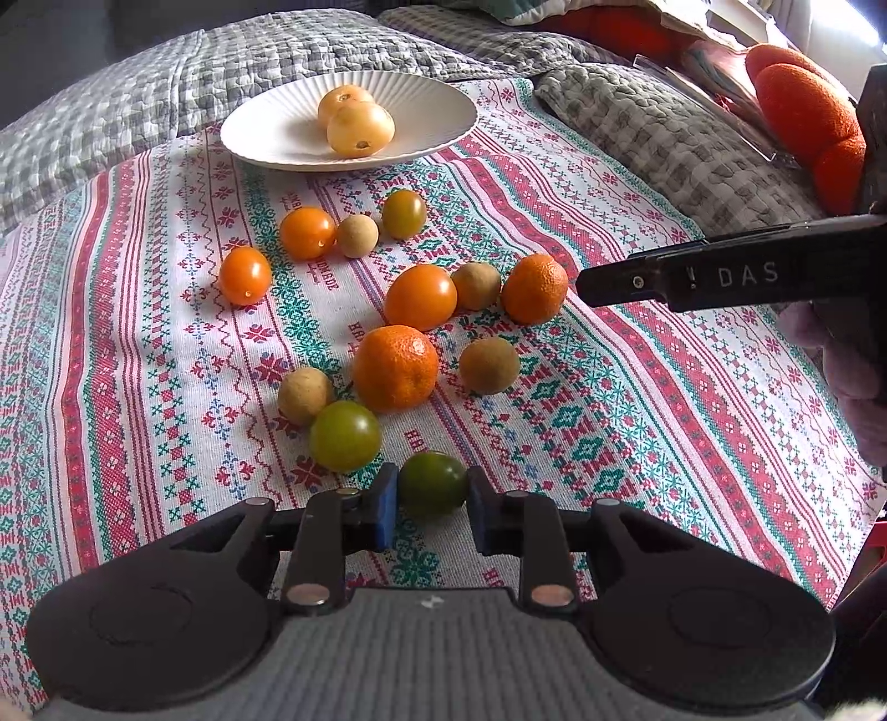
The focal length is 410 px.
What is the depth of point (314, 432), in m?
0.159
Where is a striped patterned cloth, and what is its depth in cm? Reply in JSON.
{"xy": [637, 400], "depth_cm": 19.5}
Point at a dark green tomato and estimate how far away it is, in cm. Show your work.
Pixel: (434, 484)
Edges: (431, 450), (435, 520)
Size in pixels = √((435 - 431)² + (520 - 450)²) = 70 px
True size ≈ 2.6 cm
Depth = focal length × true size / size in pixels = 410 × 2.6 / 70 = 15.2 cm
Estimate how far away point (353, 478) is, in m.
0.166
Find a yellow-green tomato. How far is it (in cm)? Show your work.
Pixel: (344, 435)
Edges: (327, 469), (363, 406)
Size in pixels = √((363 - 327)² + (469 - 406)²) = 73 px
True size ≈ 2.9 cm
Depth = focal length × true size / size in pixels = 410 × 2.9 / 73 = 16.3 cm
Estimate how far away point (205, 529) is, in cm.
7.6
